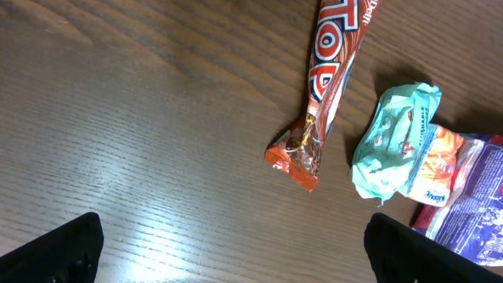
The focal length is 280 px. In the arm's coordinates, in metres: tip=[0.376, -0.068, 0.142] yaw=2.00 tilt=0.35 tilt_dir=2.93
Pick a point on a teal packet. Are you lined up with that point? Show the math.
Teal packet: pixel (388, 150)
Where the gripper would land: (194, 138)
Offset right in the picture ≈ 0.166 m
Offset up in the picture ≈ -0.008 m
Picture right, in the arm's axes = (cos(yaw), sin(yaw)) = (cos(2.00), sin(2.00)) = (-0.416, 0.909)
Picture up, in the arm's axes = (-sin(yaw), cos(yaw)) = (-0.909, -0.416)
Move = offset right × picture right + offset up × picture up = 0.166 × (-0.416, 0.909) + (-0.008) × (-0.909, -0.416) = (-0.062, 0.154) m
Target = tip + move = (0.376, -0.068) + (-0.062, 0.154) = (0.314, 0.086) m
Length of the move = √((-0.062)² + 0.154²) = 0.166 m
Lined up (within 0.02 m)? 0.166 ≥ 0.02, so no
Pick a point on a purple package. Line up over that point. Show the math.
Purple package: pixel (462, 224)
Where the gripper would land: (194, 138)
Offset right in the picture ≈ 0.257 m
Offset up in the picture ≈ -0.086 m
Picture right, in the arm's axes = (cos(yaw), sin(yaw)) = (cos(2.00), sin(2.00)) = (-0.416, 0.909)
Picture up, in the arm's axes = (-sin(yaw), cos(yaw)) = (-0.909, -0.416)
Move = offset right × picture right + offset up × picture up = 0.257 × (-0.416, 0.909) + (-0.086) × (-0.909, -0.416) = (-0.029, 0.269) m
Target = tip + move = (0.376, -0.068) + (-0.029, 0.269) = (0.347, 0.201) m
Length of the move = √((-0.029)² + 0.269²) = 0.271 m
Lined up already (within 0.02 m)? 0.271 ≥ 0.02, so no
